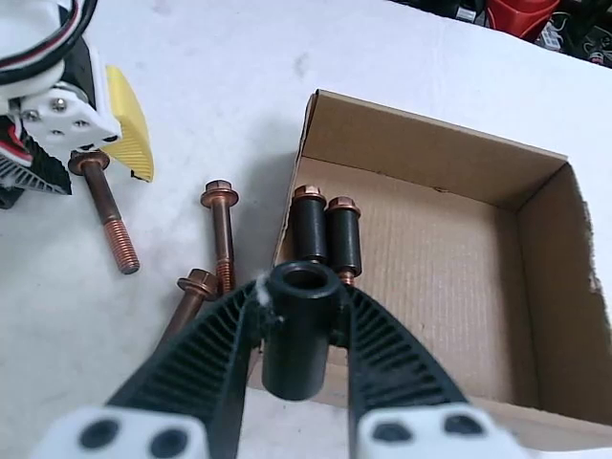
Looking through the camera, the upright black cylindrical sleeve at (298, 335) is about 122 millimeters away.
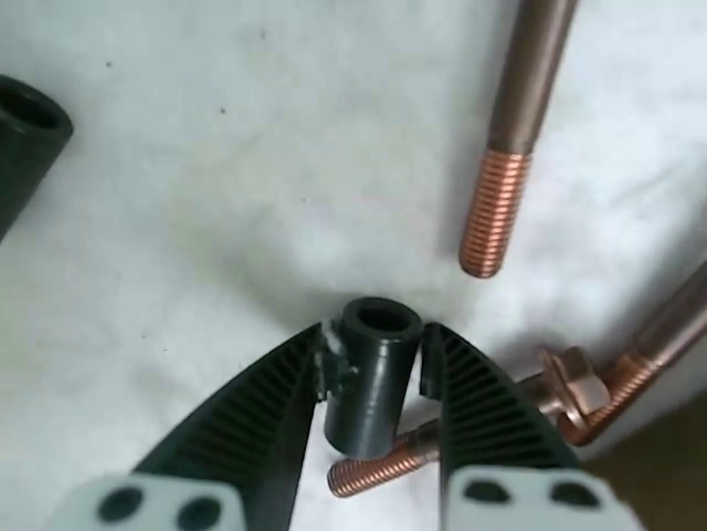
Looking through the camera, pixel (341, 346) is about 111 millimeters away.
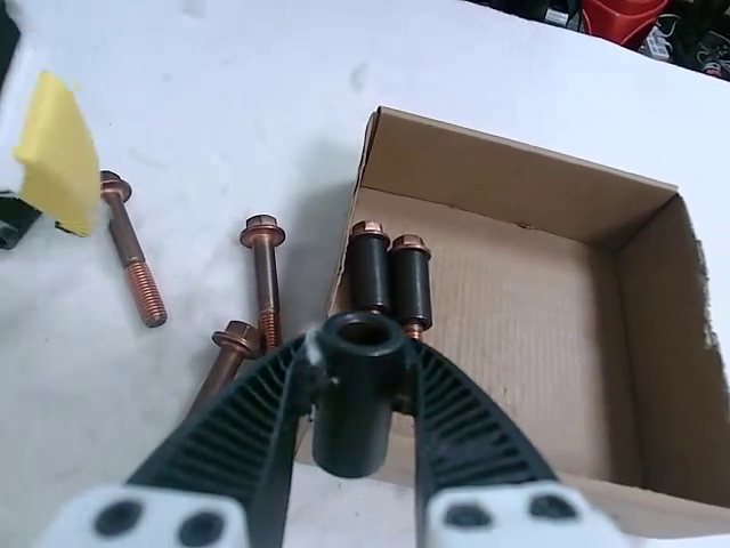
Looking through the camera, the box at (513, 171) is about 250 millimeters away.
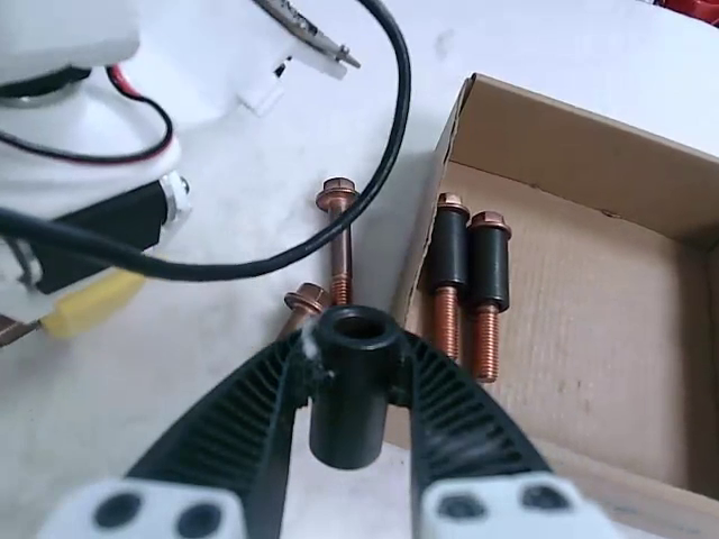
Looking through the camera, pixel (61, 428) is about 171 millimeters away.
